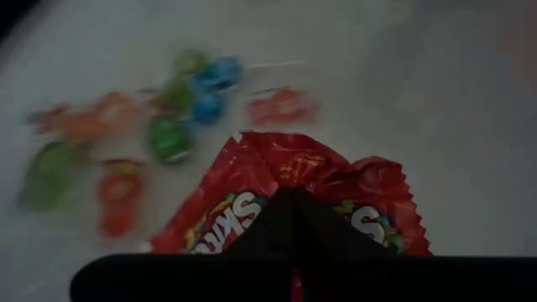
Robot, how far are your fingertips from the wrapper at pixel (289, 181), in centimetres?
0.8 cm
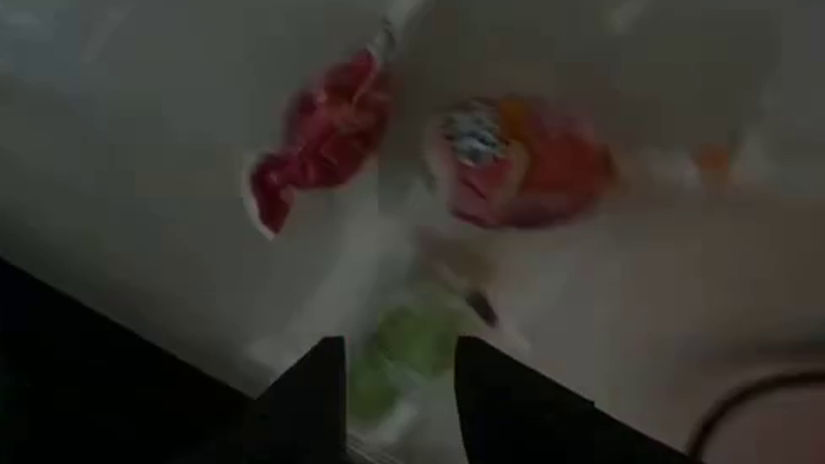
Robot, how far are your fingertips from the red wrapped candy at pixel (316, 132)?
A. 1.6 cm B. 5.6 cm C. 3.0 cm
B
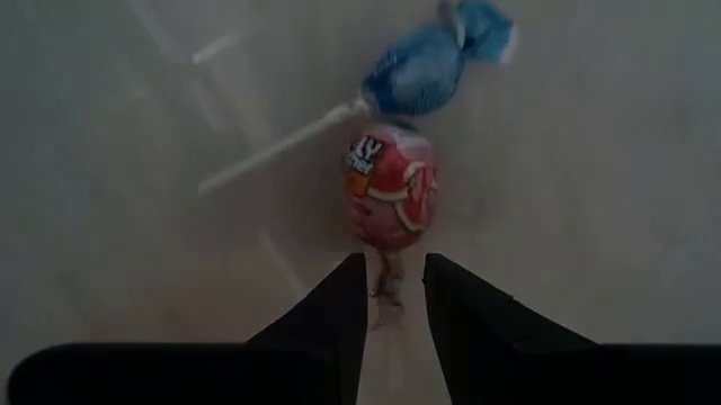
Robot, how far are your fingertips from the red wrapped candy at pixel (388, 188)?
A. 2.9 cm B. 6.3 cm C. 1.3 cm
A
